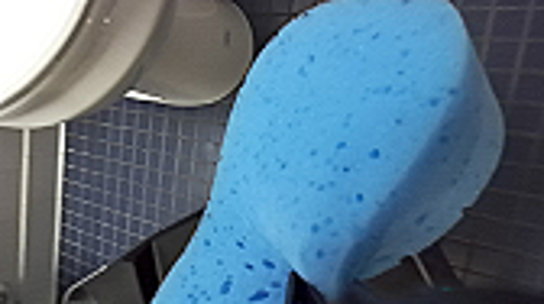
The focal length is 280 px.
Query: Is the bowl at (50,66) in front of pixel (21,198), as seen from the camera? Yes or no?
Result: yes
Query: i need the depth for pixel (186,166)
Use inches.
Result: about 30.1 inches
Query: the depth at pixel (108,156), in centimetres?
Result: about 86.9 centimetres
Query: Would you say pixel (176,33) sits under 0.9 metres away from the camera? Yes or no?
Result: yes
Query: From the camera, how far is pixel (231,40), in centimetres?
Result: about 56.9 centimetres
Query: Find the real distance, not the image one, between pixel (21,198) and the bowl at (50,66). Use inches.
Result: about 33.6 inches
